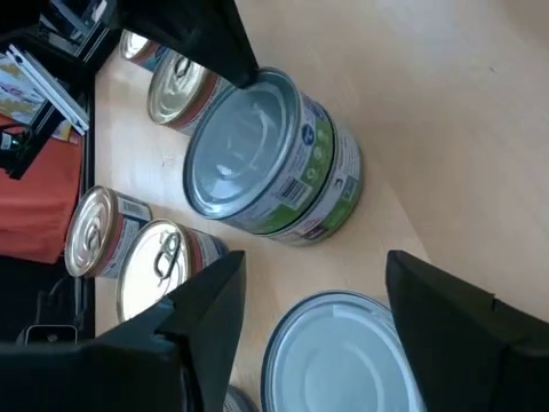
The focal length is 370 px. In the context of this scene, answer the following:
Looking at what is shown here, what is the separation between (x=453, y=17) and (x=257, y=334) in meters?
0.219

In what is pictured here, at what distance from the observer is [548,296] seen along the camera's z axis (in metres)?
0.144

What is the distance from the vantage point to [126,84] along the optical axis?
51.5 centimetres

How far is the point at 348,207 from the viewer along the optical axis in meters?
0.208

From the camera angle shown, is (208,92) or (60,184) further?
(60,184)

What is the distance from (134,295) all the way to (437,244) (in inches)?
8.20

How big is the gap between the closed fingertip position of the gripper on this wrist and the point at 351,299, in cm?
6.9

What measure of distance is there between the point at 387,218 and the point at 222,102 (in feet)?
0.374

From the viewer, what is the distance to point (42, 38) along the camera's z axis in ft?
1.909

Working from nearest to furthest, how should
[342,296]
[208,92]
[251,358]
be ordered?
[342,296]
[251,358]
[208,92]

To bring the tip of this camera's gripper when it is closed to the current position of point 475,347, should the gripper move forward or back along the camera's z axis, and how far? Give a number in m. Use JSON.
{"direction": "back", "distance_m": 0.041}

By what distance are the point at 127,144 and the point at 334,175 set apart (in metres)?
0.341

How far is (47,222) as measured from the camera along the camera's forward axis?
2.171 meters

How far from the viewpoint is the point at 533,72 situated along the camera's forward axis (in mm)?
166

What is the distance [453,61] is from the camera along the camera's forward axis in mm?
194

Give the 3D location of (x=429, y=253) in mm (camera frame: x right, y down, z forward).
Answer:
(76, 23, 179)

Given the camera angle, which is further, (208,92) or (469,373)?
(208,92)

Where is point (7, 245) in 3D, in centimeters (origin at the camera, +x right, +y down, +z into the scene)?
(-147.9, 21.9, 207.6)

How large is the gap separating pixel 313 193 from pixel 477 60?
108 mm

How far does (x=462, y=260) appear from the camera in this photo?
16.8cm

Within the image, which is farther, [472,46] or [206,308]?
[472,46]

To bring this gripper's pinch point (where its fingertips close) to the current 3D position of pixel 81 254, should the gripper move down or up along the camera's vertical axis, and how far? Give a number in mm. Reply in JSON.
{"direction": "down", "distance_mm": 27}

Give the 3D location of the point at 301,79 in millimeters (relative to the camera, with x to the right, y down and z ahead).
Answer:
(20, -92, 271)

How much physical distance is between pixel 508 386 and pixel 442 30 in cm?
19.9

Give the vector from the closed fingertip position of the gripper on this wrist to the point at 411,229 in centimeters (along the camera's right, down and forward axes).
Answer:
(5.7, -0.6, 7.9)

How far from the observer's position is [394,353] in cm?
14.7

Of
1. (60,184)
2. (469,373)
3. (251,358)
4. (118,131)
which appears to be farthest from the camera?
(60,184)
